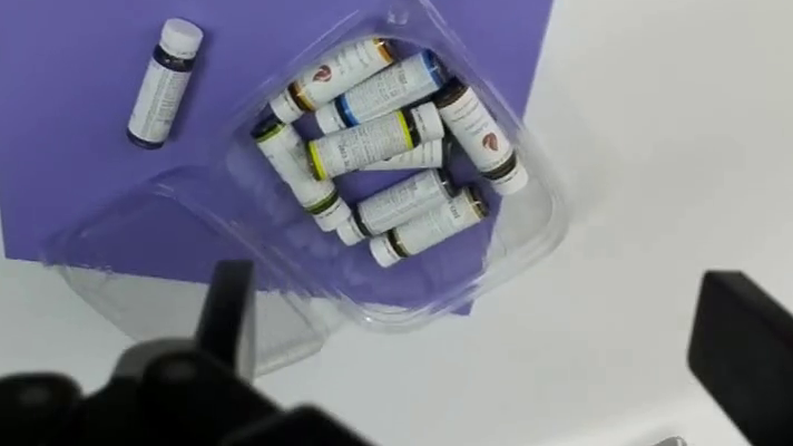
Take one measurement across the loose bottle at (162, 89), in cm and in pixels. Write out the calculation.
Real span ~ 8.1 cm
Endpoints: (142, 145), (187, 22)
Span in the image = sqrt((187 - 142)**2 + (145 - 22)**2) = 131 px
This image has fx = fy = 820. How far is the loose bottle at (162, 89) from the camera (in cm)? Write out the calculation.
Depth = focal length * real span / span in the image = 820 * 8.1 / 131 = 50.7 cm
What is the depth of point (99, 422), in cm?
11.2
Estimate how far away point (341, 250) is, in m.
0.547
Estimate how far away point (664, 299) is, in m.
0.581
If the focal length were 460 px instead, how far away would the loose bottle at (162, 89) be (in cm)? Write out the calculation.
Depth = focal length * real span / span in the image = 460 * 8.1 / 131 = 28.4 cm
